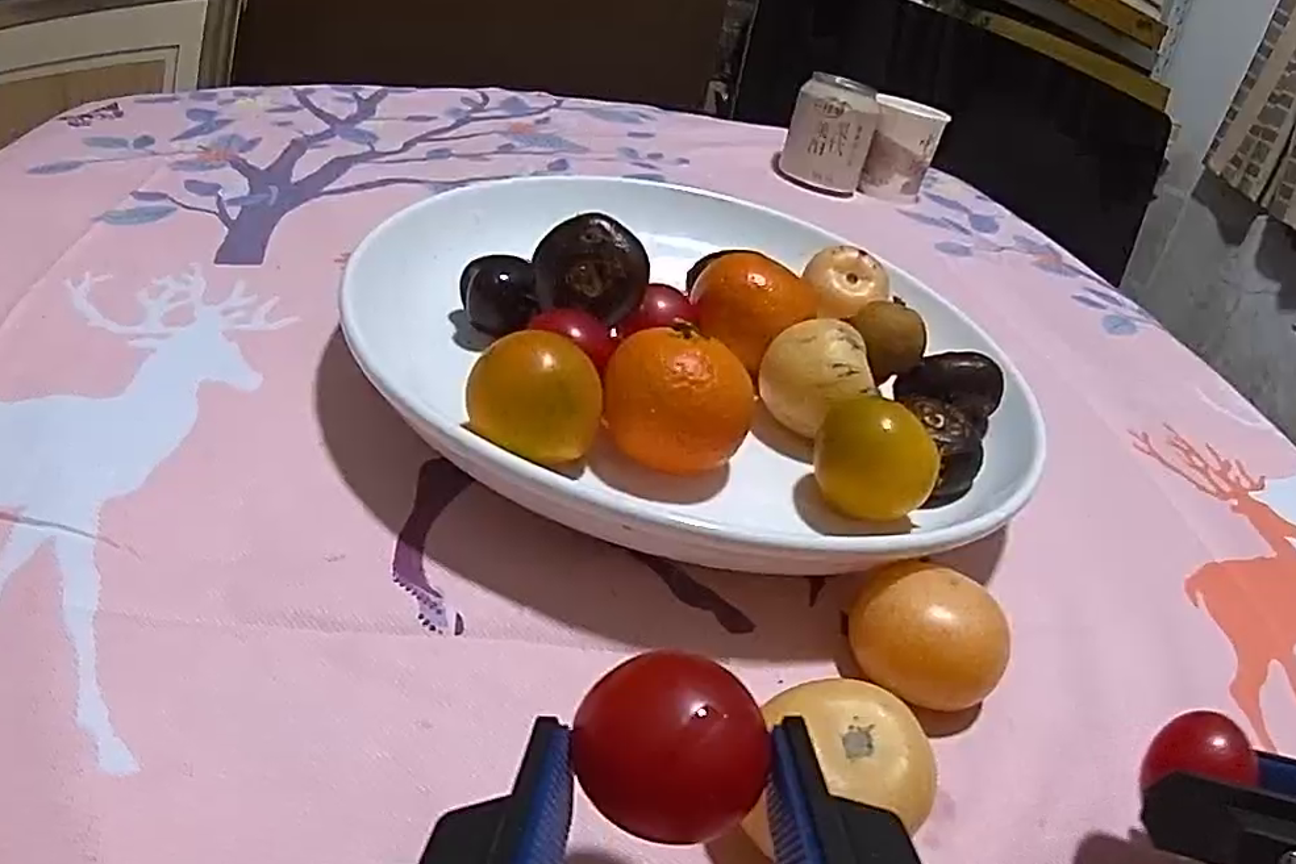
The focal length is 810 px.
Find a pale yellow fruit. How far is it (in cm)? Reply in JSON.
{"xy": [872, 748], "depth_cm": 15.3}
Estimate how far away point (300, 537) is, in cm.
19.9
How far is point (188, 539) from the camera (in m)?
0.187
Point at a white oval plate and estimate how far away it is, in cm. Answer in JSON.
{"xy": [719, 529], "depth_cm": 18.5}
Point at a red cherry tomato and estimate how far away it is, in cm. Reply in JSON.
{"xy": [667, 743], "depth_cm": 11.0}
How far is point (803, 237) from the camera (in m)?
0.372
